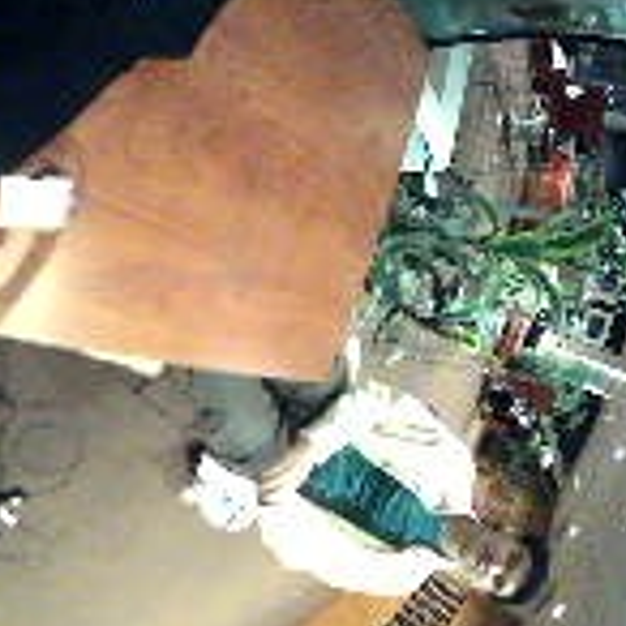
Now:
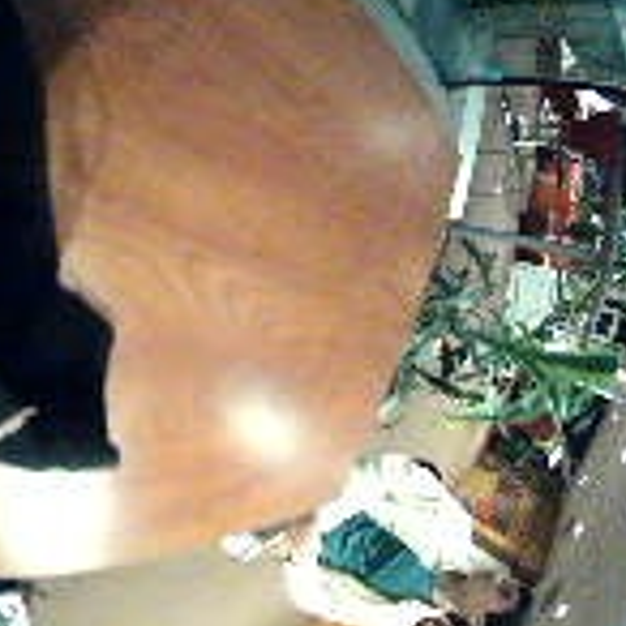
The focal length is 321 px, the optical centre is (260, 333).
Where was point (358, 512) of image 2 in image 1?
[345, 445]
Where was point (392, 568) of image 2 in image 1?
[388, 509]
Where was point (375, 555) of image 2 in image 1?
[368, 494]
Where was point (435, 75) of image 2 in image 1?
[416, 29]
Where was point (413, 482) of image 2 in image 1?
[405, 411]
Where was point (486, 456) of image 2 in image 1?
[478, 456]
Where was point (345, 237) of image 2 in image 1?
[315, 56]
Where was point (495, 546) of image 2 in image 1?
hidden
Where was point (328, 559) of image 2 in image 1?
[316, 504]
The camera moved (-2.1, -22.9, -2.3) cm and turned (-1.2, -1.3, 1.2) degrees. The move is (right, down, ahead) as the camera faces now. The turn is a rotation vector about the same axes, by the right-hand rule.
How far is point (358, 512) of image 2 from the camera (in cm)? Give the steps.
Same point in image 1: (345, 445)
Lens distortion: too large to triangulate
Depth ~ 82.9 cm
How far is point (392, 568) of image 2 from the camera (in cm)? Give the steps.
Same point in image 1: (388, 509)
Lens distortion: too large to triangulate
Depth ~ 72.5 cm
